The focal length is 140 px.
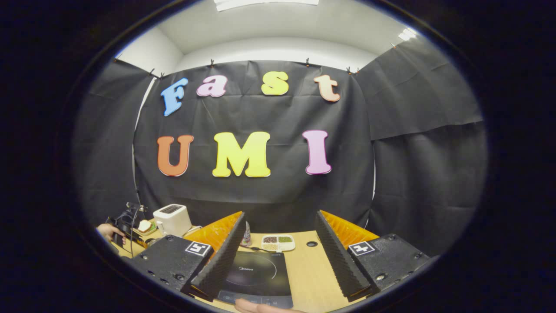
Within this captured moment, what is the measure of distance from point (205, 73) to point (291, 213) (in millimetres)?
1347

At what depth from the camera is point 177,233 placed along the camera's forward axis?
469 mm

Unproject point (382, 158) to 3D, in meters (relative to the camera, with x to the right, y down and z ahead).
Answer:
(0.678, -0.007, 0.725)

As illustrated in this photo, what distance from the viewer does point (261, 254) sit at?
425 millimetres

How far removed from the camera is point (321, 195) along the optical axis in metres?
0.806

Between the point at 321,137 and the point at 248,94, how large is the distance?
603 mm

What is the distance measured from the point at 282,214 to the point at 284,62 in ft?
4.316

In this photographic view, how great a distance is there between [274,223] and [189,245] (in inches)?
32.39

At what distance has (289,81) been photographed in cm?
89.3

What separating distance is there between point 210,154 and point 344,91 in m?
1.095

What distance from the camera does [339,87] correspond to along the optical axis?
88.9cm

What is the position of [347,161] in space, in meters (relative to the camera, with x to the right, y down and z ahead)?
(0.440, 0.009, 0.823)

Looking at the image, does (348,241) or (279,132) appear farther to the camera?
(279,132)

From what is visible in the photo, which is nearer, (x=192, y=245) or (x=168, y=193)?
(x=192, y=245)

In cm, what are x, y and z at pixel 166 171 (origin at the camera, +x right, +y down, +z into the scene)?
(-78.2, 9.5, 72.6)

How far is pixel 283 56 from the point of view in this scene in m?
0.930

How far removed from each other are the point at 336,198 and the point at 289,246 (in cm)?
45.6

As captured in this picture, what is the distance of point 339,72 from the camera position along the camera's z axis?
0.907 meters

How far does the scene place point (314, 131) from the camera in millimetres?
832

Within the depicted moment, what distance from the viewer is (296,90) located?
0.888 m

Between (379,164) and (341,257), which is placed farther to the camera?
(379,164)
